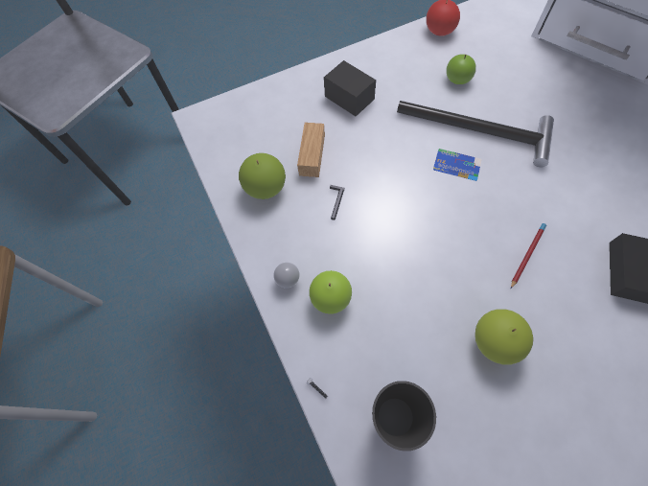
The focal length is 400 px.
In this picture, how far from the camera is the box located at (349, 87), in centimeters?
From where the picture was taken, the box located at (349, 87) is about 79.7 cm away.
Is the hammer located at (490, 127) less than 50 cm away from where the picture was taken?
no
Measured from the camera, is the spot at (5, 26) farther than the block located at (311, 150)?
yes
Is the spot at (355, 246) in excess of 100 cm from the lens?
no
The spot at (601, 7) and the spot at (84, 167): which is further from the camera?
Of the spot at (601, 7) and the spot at (84, 167), the more remote from the camera is the spot at (84, 167).
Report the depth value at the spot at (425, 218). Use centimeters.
The camera sees the spot at (425, 218) at a depth of 73.1 cm.
